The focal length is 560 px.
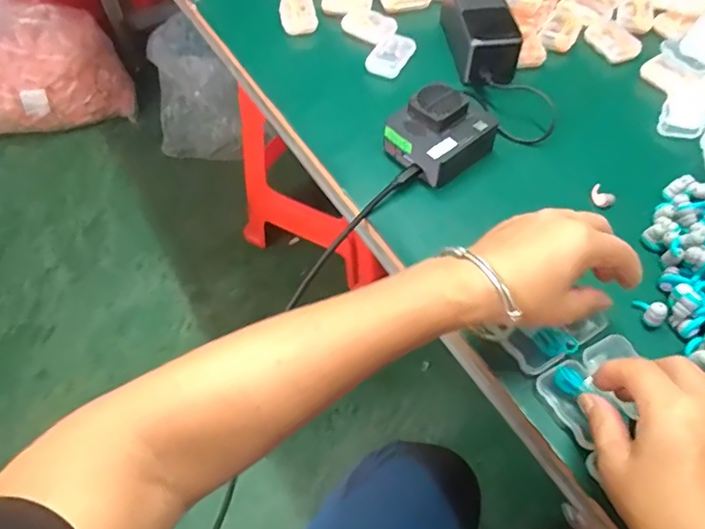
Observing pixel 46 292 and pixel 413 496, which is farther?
pixel 46 292

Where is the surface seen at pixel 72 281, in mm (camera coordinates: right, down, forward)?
(-694, 41, 1378)

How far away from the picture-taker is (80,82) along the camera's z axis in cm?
150.9

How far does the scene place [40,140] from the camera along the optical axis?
5.249ft

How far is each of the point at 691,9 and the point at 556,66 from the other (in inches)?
6.47

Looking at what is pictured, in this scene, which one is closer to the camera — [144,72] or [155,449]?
[155,449]

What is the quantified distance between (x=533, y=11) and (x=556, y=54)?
5.6 centimetres

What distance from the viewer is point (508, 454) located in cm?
107.6

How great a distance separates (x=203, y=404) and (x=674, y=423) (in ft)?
0.752

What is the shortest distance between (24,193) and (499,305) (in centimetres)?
155.1

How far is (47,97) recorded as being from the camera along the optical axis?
146.9 centimetres

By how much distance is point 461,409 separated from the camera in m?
1.116

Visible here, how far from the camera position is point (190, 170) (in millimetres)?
1579

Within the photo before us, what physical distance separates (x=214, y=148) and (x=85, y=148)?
1.238 ft

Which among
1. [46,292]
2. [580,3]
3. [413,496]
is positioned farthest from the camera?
[46,292]

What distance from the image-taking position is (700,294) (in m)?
0.398

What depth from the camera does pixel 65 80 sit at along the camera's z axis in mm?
1493

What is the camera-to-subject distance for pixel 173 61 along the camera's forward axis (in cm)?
160.7

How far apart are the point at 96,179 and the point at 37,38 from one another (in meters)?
0.410

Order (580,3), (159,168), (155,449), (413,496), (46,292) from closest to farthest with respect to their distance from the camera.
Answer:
(155,449), (413,496), (580,3), (46,292), (159,168)

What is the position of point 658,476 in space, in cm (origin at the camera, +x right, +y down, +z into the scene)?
(14.9, 10.3, 27.0)

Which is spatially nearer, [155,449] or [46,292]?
[155,449]

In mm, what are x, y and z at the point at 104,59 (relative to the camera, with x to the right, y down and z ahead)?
(-677, -561, 1517)
